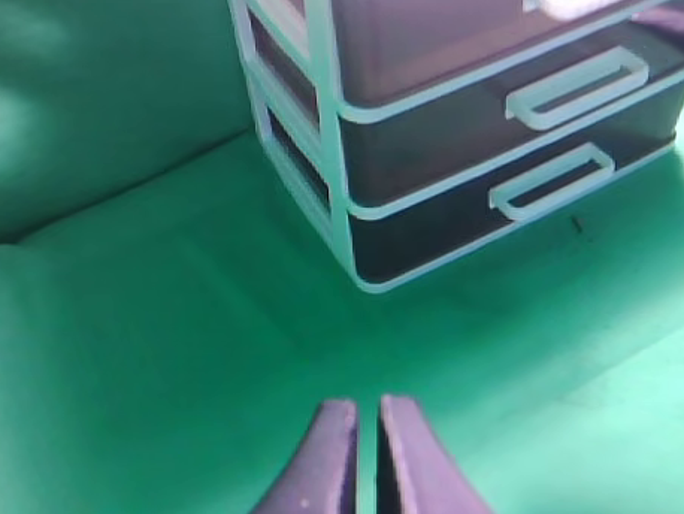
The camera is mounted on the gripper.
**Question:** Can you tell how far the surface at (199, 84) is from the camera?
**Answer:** 66.6 cm

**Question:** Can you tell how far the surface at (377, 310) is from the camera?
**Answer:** 58.7 cm

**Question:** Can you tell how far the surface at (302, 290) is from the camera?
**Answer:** 60.6 cm

